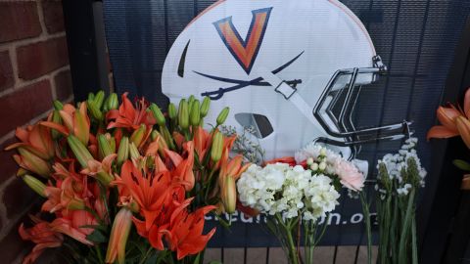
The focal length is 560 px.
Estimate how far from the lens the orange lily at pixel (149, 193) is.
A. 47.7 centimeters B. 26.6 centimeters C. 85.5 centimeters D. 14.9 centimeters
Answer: C.
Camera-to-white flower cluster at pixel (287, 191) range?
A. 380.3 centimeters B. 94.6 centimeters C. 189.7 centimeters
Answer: B.
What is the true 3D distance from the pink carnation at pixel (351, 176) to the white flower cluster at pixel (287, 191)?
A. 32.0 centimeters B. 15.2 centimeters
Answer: B.
